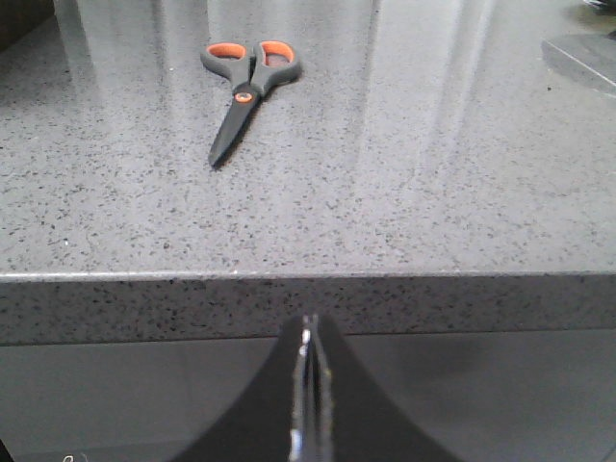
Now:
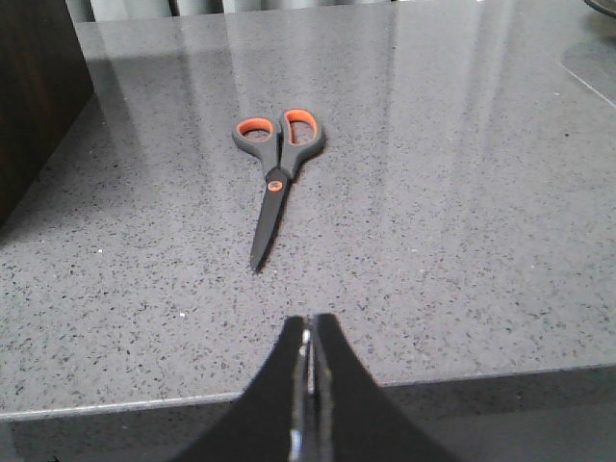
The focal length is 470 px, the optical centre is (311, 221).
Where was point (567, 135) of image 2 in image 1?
[549, 89]
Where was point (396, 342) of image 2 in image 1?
[366, 238]
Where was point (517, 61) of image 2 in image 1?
[500, 32]
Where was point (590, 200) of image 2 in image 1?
[574, 139]
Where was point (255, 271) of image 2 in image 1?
[213, 169]
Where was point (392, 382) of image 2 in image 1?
[360, 273]
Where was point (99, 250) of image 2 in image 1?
[35, 137]
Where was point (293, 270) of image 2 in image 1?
[256, 171]
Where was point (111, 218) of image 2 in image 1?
[53, 112]
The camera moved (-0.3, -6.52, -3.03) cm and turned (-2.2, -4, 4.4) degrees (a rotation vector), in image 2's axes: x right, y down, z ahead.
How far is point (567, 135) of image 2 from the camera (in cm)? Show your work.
In image 1: (549, 89)
Lens distortion: small
Corrected for the turn = (549, 89) rotated by (2.2, 4, -4.4) degrees = (583, 44)
Shift in y = 44 - 135 = -91 px
Pixels from centre = 44 - 221 = -177 px
Depth = (focal length * move down - pixels from centre * move ahead) / shift = (470 * (-6.52) - (-177) * (-3.03)) / (-91) = (-3064.4 - 536.31) / (-91) = -3600.71 / (-91) = 39.6 cm
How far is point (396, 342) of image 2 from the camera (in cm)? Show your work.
In image 1: (366, 238)
Lens distortion: small
Corrected for the turn = (366, 238) rotated by (2.2, 4, -4.4) degrees = (400, 214)
Shift in y = 214 - 342 = -128 px
Pixels from centre = 214 - 221 = -7 px
Depth = (focal length * move down - pixels from centre * move ahead) / shift = (470 * (-6.52) - (-7) * (-3.03)) / (-128) = (-3064.4 - 21.21) / (-128) = -3085.61 / (-128) = 24.1 cm
